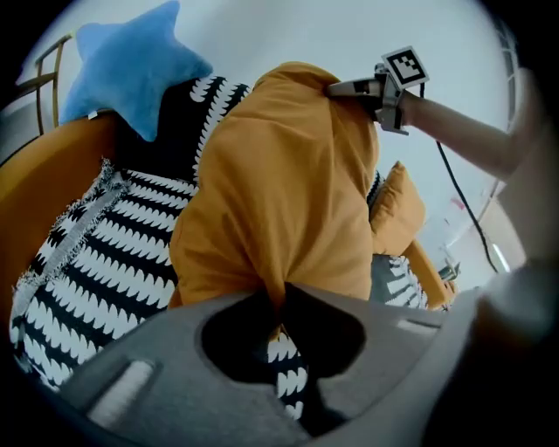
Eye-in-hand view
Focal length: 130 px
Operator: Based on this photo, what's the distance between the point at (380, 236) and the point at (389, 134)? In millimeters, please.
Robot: A straight line from the point at (380, 236) to the point at (389, 134) would be 426 millimeters long.
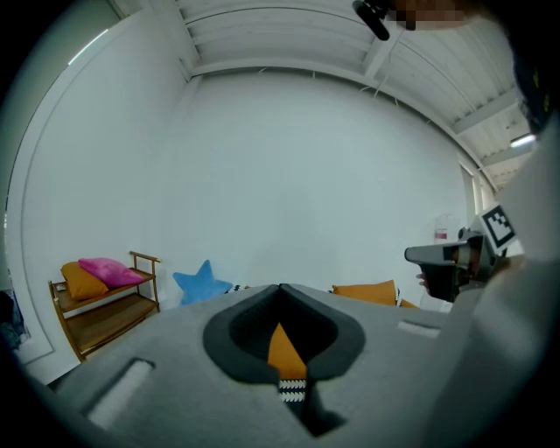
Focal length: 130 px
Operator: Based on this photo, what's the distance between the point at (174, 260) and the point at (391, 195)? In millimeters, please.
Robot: A straight line from the point at (174, 260) to the point at (391, 195) would be 1875 millimeters long.
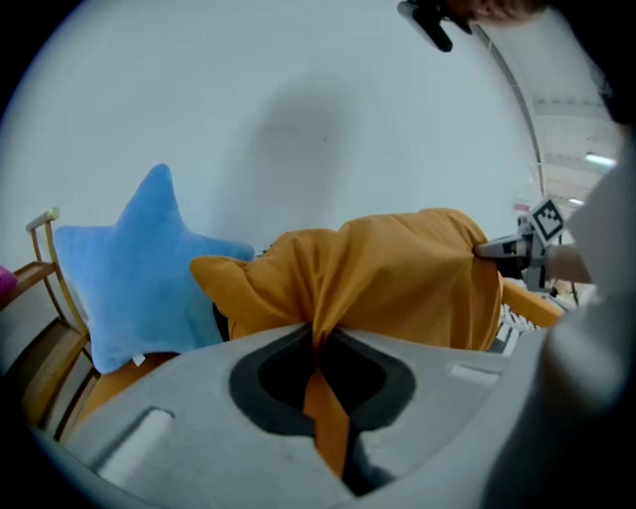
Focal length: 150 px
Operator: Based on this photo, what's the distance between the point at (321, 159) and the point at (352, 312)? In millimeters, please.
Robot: A straight line from the point at (321, 159) to the point at (352, 312) would be 349 millimeters long.
